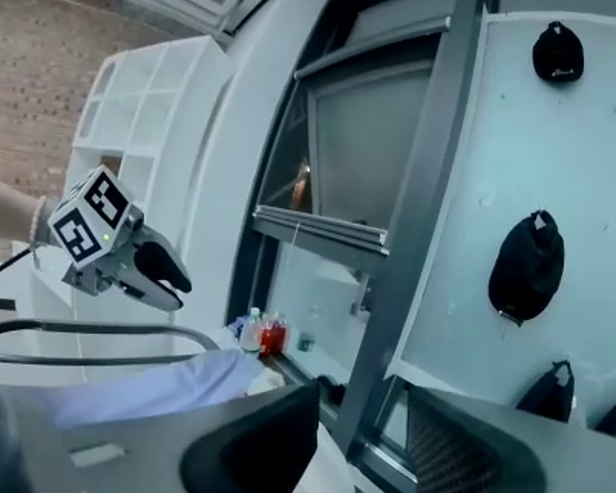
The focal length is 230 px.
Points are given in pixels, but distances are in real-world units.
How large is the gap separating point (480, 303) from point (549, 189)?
329 millimetres

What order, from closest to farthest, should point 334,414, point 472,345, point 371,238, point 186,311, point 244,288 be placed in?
1. point 472,345
2. point 371,238
3. point 334,414
4. point 186,311
5. point 244,288

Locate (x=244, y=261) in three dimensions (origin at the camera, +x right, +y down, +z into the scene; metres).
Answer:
(-0.341, 0.075, 1.257)

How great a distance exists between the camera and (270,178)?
119.0cm

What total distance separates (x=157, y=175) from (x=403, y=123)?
110.2cm

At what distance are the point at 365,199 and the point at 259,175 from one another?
0.557 metres

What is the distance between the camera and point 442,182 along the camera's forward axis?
490 millimetres

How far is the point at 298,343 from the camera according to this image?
1154 mm

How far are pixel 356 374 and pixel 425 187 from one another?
52.2cm

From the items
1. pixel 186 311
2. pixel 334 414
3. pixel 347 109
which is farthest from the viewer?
pixel 186 311

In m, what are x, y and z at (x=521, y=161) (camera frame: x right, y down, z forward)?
(0.513, -0.227, 0.412)

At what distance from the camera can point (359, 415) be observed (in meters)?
0.532

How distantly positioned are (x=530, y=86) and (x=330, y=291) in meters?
1.063

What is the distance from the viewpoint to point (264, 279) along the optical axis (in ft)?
4.388

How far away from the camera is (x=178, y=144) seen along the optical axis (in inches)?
43.05

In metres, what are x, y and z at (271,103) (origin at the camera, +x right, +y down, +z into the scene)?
(-0.210, -0.749, 1.154)

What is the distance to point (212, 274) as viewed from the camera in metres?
1.194

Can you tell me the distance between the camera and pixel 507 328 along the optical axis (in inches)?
15.31

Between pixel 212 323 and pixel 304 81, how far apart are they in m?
1.379

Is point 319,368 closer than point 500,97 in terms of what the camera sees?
No

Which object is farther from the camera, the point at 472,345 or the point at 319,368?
the point at 319,368

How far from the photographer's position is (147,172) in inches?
49.58

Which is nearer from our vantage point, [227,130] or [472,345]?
[472,345]
